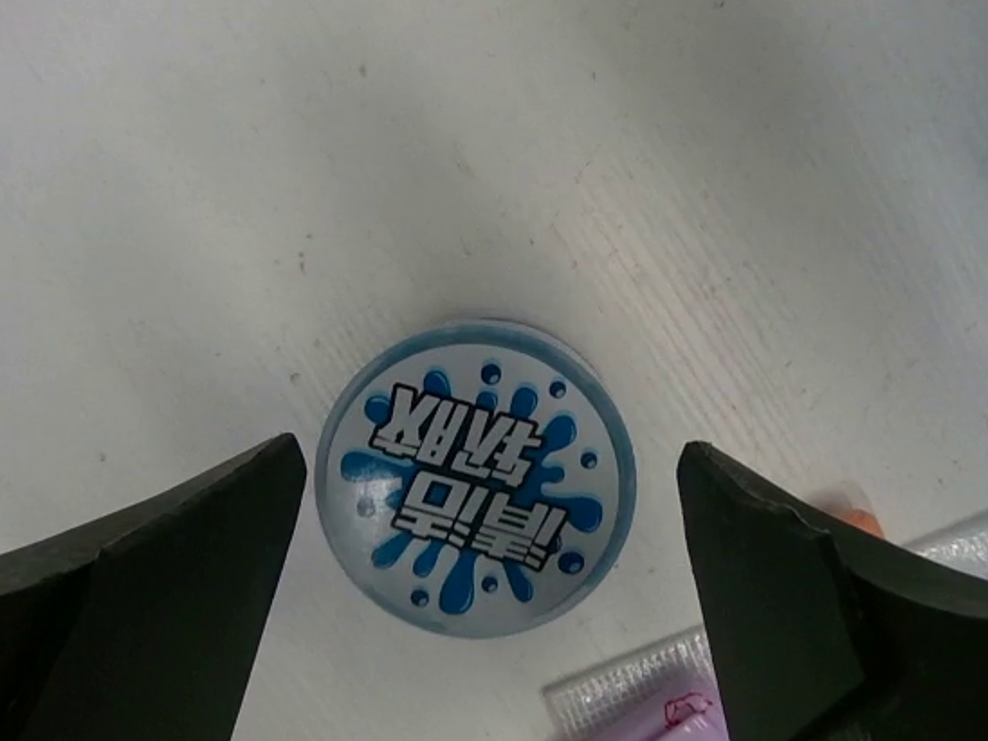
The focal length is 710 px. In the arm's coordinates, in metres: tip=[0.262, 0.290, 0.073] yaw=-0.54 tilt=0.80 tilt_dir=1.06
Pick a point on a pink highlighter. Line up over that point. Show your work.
Pink highlighter: at (671, 736)
Going straight down, the gripper lands at: (488, 456)
Error right in the image ≈ 0.049 m
Error up in the image ≈ -0.086 m
Image right, in the arm's axes = (cos(yaw), sin(yaw)) = (cos(-0.54), sin(-0.54)) = (0.858, -0.514)
Image up, in the arm's axes = (-sin(yaw), cos(yaw)) = (0.514, 0.858)
Move = error right × image right + error up × image up = 0.049 × (0.858, -0.514) + (-0.086) × (0.514, 0.858) = (-0.002, -0.099) m
Target = tip + move = (0.262, 0.290) + (-0.002, -0.099) = (0.260, 0.191) m
Length of the move = √((-0.002)² + (-0.099)²) = 0.099 m
Lined up before the move (within 0.02 m)? 0.099 ≥ 0.02, so no
